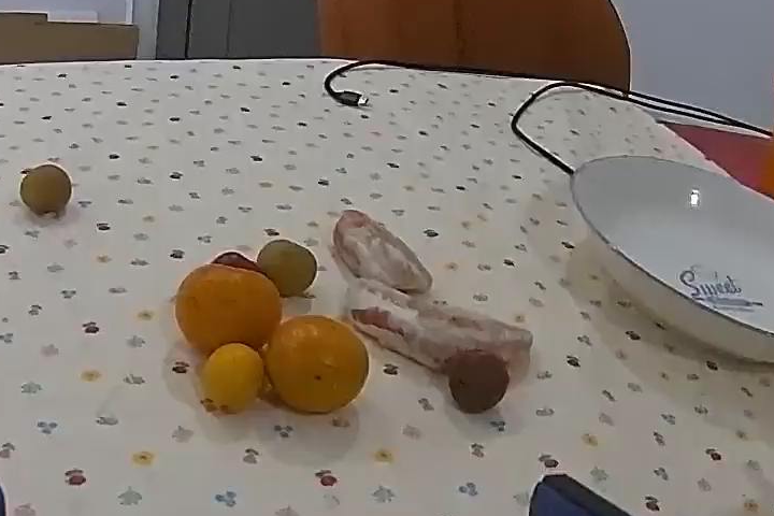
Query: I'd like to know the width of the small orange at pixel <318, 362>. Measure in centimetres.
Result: Around 3.9 centimetres, I'd say.
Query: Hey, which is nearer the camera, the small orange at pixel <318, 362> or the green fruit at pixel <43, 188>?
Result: The nearer one is the small orange.
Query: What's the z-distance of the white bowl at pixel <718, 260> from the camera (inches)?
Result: It's 18.0 inches away.
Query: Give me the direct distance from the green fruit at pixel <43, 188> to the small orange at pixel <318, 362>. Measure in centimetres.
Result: Somewhere around 19.9 centimetres.
